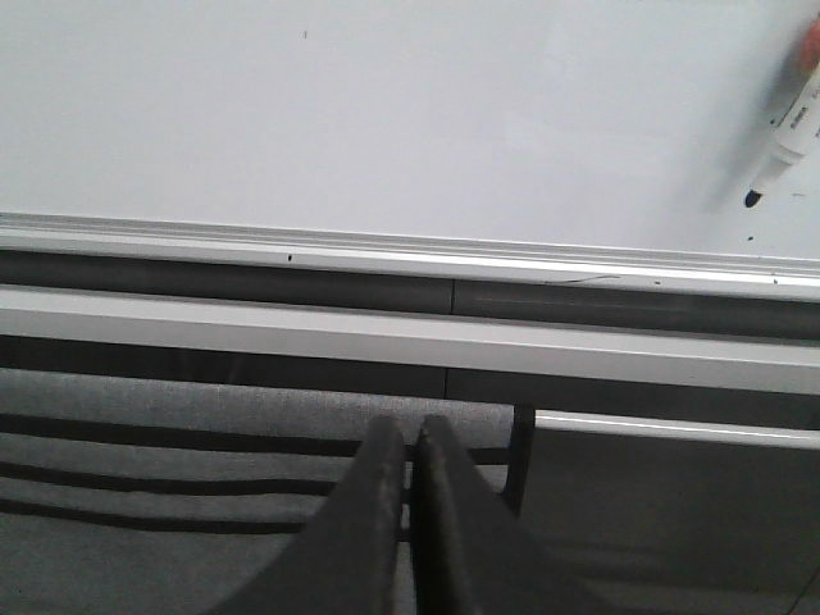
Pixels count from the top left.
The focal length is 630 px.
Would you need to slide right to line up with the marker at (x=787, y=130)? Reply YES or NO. YES
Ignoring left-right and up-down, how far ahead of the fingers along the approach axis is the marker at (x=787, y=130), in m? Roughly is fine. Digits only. 0.14
